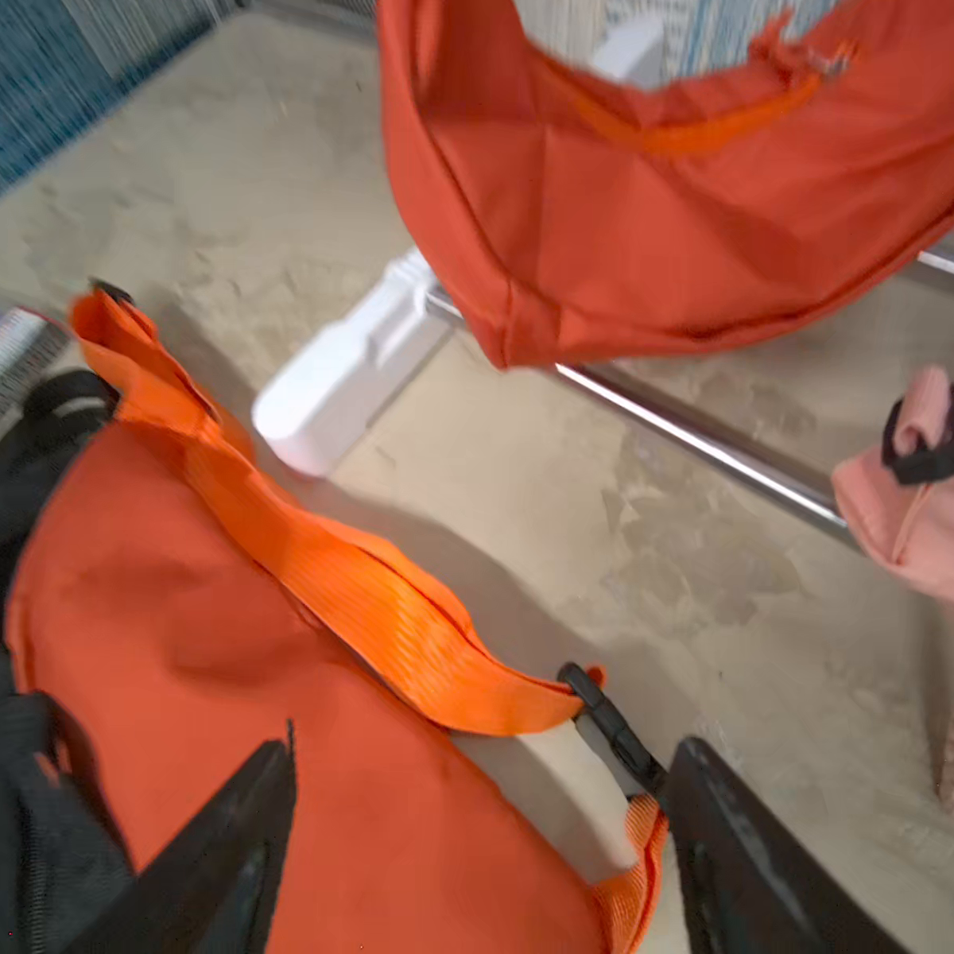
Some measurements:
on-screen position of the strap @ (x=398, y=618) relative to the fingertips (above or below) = above
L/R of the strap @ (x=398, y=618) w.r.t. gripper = left
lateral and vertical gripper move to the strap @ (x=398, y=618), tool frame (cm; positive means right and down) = -3.9, 7.4
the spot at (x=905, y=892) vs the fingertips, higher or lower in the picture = lower
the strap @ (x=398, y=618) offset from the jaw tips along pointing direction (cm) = 12.4
